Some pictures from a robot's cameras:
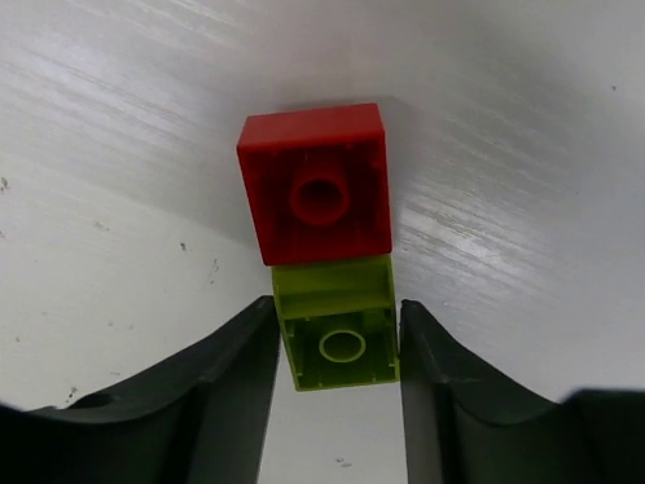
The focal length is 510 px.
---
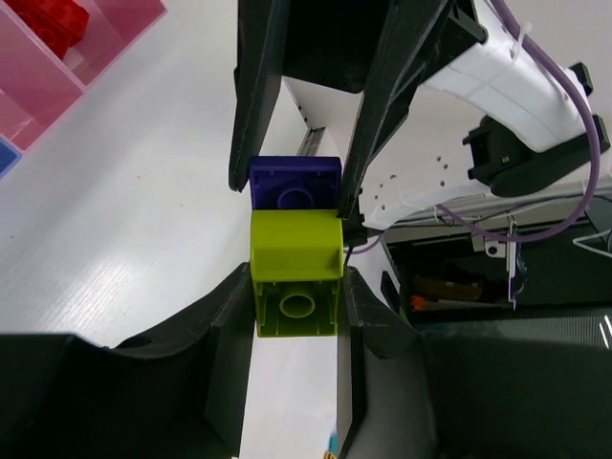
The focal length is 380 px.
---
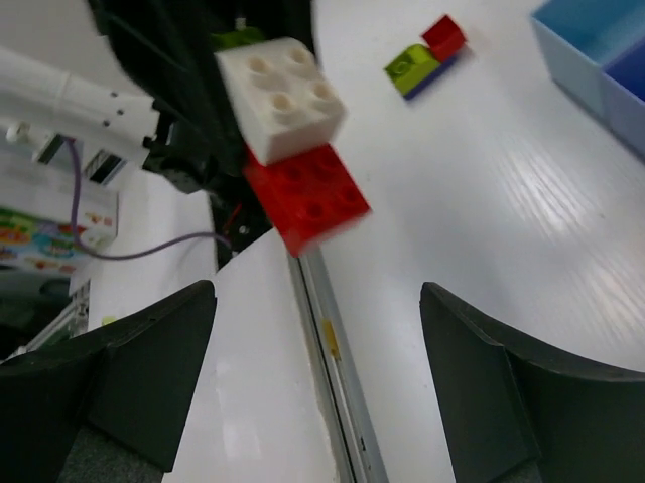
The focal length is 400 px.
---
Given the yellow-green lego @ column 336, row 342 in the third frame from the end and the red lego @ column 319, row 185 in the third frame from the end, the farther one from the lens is the yellow-green lego.
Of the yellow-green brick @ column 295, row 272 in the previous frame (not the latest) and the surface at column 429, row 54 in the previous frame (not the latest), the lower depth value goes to the yellow-green brick @ column 295, row 272 in the previous frame (not the latest).
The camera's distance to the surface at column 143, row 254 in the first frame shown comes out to 0.163 m.
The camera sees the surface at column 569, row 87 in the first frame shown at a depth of 0.132 m.
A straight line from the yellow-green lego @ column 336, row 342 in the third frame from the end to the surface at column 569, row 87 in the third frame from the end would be 0.094 m long.
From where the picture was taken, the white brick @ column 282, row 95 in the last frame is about 0.132 m away.
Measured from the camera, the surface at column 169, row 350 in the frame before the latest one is 0.068 m away.
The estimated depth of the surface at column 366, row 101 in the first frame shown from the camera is 0.135 m.
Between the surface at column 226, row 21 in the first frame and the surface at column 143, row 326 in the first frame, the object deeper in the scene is the surface at column 143, row 326 in the first frame.
